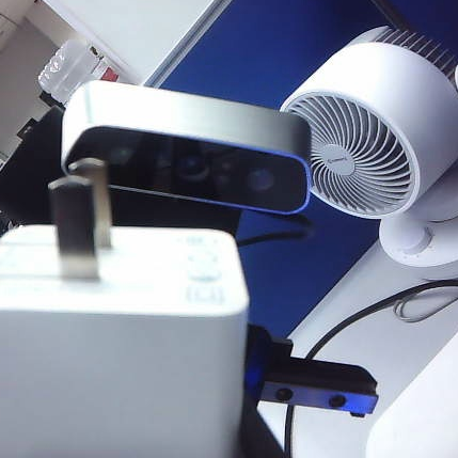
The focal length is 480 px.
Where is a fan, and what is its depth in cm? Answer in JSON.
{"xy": [399, 115], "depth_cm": 48.5}
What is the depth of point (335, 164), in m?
0.569
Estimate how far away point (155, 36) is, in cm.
160.1
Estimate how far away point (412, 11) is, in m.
0.656
